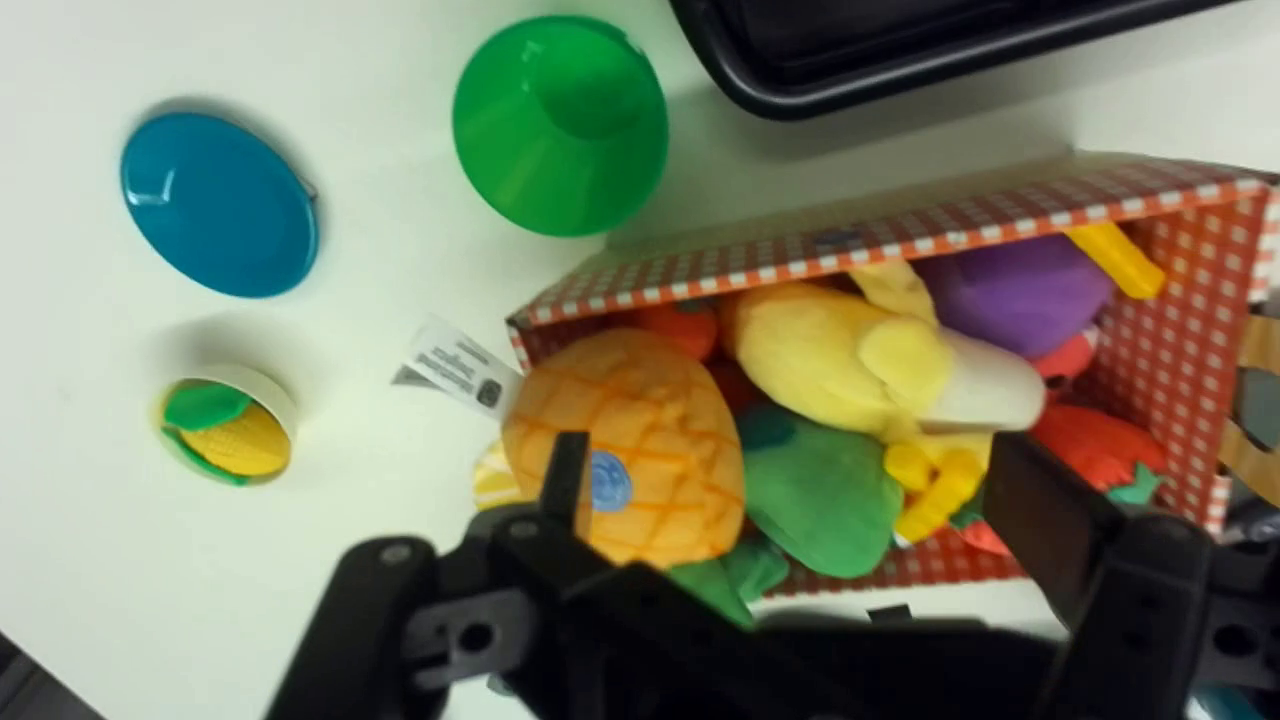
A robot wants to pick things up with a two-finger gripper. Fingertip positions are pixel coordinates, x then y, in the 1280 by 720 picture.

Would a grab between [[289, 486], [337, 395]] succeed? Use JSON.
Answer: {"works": false, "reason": "slips"}

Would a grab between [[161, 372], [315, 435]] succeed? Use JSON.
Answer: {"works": true}

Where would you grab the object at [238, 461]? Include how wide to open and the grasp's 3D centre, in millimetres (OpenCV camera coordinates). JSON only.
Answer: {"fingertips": [[161, 376], [310, 449]], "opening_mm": 90, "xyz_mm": [-238, 31, 431]}

